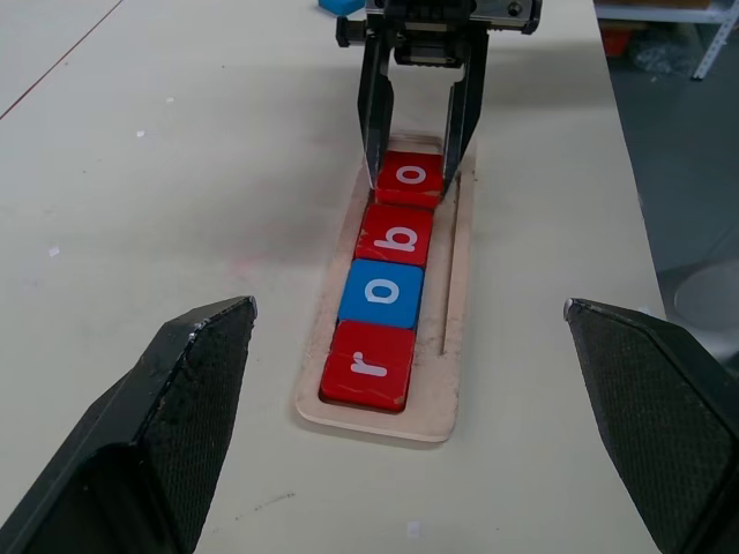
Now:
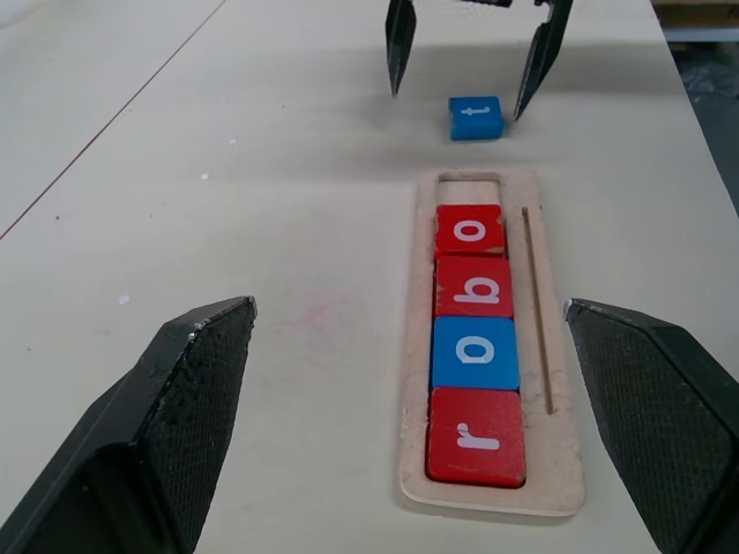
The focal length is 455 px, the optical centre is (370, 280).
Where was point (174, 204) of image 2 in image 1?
[107, 158]
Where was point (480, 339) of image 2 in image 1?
[389, 283]
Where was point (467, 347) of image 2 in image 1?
[375, 288]
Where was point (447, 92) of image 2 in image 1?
hidden
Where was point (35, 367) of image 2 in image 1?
out of view
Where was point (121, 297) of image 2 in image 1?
[50, 245]
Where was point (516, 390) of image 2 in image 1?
[411, 329]
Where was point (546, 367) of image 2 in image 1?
[444, 311]
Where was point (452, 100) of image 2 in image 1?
hidden
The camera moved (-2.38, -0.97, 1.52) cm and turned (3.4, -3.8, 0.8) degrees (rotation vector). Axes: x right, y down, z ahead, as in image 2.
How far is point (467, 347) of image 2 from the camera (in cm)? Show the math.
In image 1: (375, 288)
Lens distortion: small
Without the rotation = (375, 288) rotated by (-3.4, 3.8, -0.8) degrees = (406, 315)
Disparity in x = 406 - 467 = -61 px
Pixels from centre = 406 - 370 = 36 px
Depth = (focal length * move right - pixels from centre * move ahead) / disparity = (455 * (-2.38) - 36 * 1.52) / (-61) = (-1082.9 - 54.72) / (-61) = -1137.62 / (-61) = 18.6 cm
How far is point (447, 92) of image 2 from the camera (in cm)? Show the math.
In image 1: hidden, so can't triangulate
Depth by eye ≈ 30.3 cm
